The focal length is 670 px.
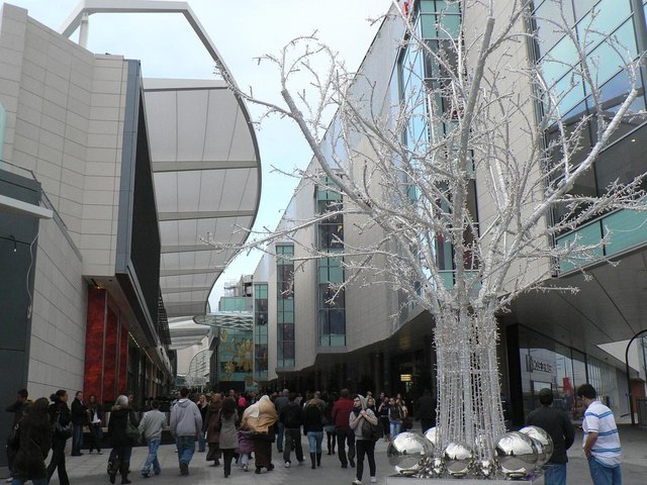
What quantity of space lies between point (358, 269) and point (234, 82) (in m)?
3.22

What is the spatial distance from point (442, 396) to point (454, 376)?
27cm

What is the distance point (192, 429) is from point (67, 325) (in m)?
6.94

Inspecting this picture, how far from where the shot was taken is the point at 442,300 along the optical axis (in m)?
7.40

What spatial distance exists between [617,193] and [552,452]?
298cm

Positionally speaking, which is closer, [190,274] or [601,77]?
[601,77]

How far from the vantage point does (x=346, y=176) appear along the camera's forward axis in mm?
7855

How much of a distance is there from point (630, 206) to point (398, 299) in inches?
793

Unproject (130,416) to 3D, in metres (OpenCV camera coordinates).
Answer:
(-3.26, 2.95, 11.35)

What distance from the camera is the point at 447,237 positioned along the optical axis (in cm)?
734

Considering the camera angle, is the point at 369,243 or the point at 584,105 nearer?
the point at 584,105

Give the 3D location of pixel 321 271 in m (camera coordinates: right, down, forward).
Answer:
(-0.09, 1.71, 39.75)

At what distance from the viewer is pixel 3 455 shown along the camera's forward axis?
1117 centimetres

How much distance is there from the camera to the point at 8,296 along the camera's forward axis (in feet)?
39.4

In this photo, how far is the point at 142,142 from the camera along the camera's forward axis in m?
22.8

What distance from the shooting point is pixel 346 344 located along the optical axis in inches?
1565

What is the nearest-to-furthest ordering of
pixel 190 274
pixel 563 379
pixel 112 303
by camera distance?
1. pixel 112 303
2. pixel 563 379
3. pixel 190 274

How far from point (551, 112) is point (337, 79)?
229 centimetres

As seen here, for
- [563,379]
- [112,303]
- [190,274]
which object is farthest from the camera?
[190,274]

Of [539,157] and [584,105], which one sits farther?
[584,105]

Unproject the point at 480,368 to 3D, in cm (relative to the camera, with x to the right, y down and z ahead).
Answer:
(162, 130, 692)

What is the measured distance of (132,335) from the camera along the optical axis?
3659 centimetres

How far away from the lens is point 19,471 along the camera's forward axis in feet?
24.1
